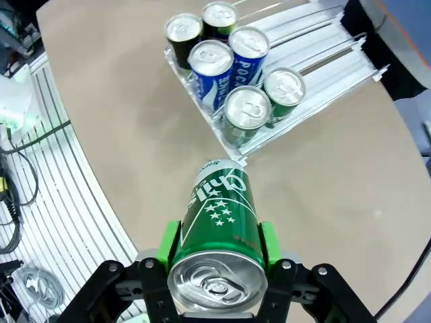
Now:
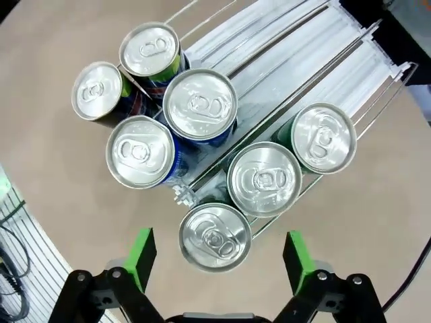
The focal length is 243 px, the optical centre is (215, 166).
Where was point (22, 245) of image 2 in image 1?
[34, 173]
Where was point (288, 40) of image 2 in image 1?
[299, 39]
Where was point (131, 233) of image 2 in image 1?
[162, 149]
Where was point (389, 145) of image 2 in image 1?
[366, 123]
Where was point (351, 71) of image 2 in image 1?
[341, 67]
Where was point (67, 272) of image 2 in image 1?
[74, 204]
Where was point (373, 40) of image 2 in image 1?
[361, 50]
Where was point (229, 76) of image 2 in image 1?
hidden
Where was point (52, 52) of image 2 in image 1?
[122, 11]
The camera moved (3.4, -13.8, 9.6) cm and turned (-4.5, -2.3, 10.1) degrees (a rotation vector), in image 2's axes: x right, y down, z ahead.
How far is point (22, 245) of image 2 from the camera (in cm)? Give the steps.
Same point in image 1: (34, 173)
Lens distortion: too large to triangulate
Depth by eye ≈ 45.3 cm
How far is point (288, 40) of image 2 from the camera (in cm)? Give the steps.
Same point in image 1: (299, 39)
Lens distortion: too large to triangulate
Depth by eye ≈ 29.3 cm
